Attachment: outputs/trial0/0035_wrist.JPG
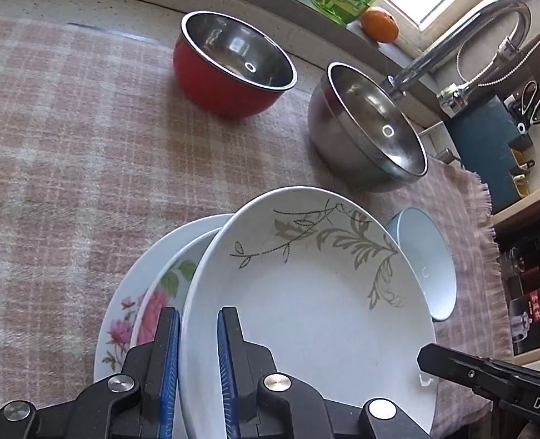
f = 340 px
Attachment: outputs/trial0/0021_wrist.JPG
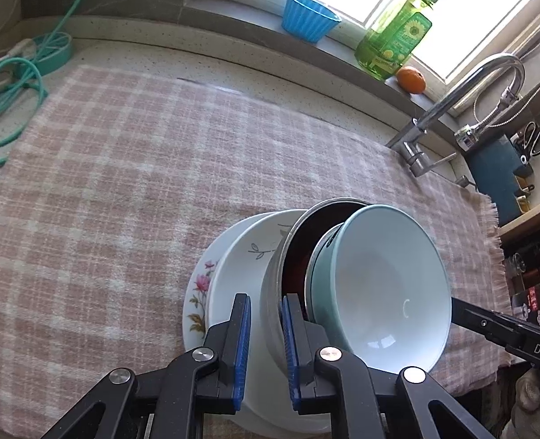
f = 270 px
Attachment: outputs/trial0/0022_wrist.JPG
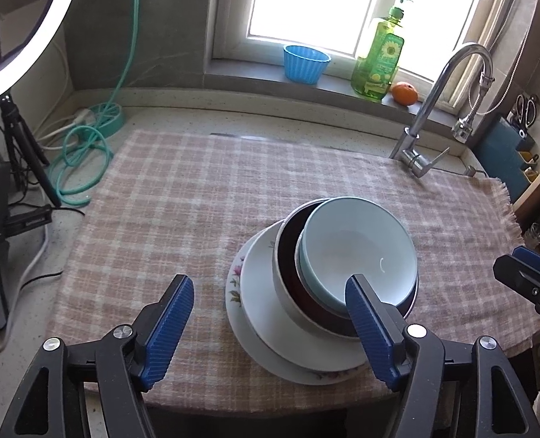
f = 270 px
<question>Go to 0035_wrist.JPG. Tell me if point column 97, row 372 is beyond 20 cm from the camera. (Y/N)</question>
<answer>N</answer>
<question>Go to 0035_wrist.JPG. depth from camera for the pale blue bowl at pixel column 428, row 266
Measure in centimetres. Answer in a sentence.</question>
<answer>It's about 32.9 cm away.</answer>
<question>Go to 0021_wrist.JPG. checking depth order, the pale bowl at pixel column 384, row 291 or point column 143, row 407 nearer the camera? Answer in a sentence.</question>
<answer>Point column 143, row 407 is the nearer one.</answer>
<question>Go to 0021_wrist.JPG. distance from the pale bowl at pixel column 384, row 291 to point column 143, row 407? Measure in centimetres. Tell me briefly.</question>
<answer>roughly 15.7 cm</answer>
